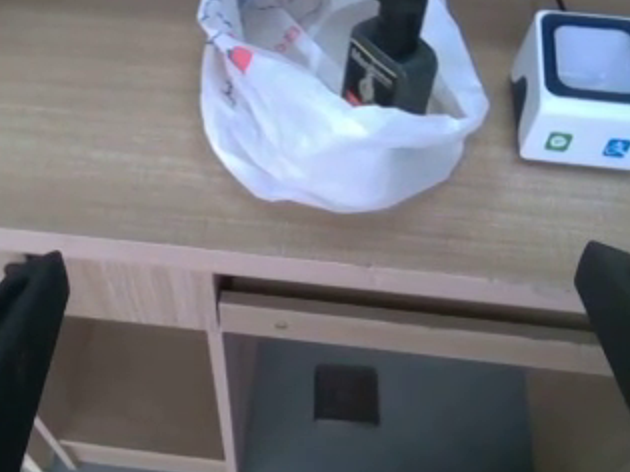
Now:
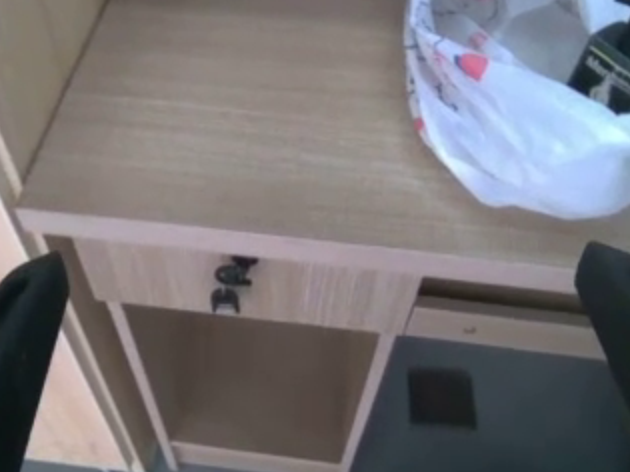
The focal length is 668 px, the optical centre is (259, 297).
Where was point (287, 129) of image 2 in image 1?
[83, 125]
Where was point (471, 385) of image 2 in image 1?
[376, 382]
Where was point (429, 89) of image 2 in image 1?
[214, 83]
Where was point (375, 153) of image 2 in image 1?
[166, 148]
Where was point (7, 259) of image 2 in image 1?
out of view
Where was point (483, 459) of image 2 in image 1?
[383, 455]
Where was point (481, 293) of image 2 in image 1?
[287, 287]
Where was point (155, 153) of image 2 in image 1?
out of view
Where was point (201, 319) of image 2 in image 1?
hidden
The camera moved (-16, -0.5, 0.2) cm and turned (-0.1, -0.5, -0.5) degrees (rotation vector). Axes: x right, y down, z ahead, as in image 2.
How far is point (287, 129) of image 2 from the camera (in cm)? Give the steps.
In image 1: (83, 125)
Lens distortion: small
Without the rotation = (83, 125) rotated by (0.1, 0.5, 0.5) degrees = (91, 123)
Disparity in x = 91 − 287 = -196 px
Pixels from centre = 91 − 259 = -168 px
Depth = (focal length × move right − pixels from centre × move ahead) / disparity = (668 × (-16) − (-168) × 0.2) / (-196) = (-10688 − (-33.6)) / (-196) = -10654.4 / (-196) = 54.4 cm
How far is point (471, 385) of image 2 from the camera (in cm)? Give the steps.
In image 1: (376, 382)
Lens distortion: small
Without the rotation = (376, 382) rotated by (0.1, 0.5, 0.5) degrees = (381, 382)
Disparity in x = 381 − 471 = -90 px
Pixels from centre = 381 − 259 = 122 px
Depth = (focal length × move right − pixels from centre × move ahead) / disparity = (668 × (-16) − 122 × 0.2) / (-90) = (-10688 − 24.4) / (-90) = -10712.4 / (-90) = 119.0 cm
